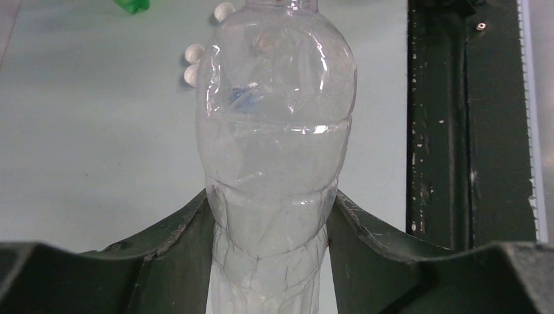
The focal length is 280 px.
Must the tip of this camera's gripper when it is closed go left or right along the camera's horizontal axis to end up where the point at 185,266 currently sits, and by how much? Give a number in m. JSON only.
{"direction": "left", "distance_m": 0.026}

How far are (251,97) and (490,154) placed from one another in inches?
13.09

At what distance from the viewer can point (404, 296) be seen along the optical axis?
0.201 feet

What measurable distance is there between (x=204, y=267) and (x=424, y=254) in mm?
80

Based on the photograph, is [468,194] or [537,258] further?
[468,194]

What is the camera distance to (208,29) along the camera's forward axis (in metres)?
0.436

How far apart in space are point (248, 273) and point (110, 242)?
0.373m

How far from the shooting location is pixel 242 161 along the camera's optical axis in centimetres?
9.1

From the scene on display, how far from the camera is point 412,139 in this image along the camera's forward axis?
0.337 m

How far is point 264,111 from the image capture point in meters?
0.088

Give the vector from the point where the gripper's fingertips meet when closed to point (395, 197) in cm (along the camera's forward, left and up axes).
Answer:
(17.9, -13.9, -2.9)

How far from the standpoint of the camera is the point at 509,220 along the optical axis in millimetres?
295

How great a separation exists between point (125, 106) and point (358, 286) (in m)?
0.457

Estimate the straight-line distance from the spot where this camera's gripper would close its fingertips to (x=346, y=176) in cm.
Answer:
21.3

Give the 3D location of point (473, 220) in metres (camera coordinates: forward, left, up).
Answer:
(0.302, -0.211, -0.068)

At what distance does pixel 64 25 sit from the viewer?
0.510 meters

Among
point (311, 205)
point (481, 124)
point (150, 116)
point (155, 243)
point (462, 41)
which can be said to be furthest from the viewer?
point (150, 116)

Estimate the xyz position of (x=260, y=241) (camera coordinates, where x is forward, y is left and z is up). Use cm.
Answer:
(9.9, 0.6, -2.9)

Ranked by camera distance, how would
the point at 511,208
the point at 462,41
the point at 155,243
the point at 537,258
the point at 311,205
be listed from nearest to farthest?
the point at 537,258 < the point at 155,243 < the point at 311,205 < the point at 511,208 < the point at 462,41

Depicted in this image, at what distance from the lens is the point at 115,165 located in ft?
1.374

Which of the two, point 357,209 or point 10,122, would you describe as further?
point 10,122

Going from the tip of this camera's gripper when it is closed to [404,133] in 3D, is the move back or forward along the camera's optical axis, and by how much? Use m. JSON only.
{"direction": "forward", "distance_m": 0.191}

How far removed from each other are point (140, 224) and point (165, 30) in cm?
30.7

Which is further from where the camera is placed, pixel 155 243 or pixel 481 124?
pixel 481 124

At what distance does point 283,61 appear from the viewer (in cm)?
8.8

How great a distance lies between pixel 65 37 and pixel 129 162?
0.290 m

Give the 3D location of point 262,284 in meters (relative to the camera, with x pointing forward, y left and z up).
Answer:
(0.107, 0.006, -0.048)
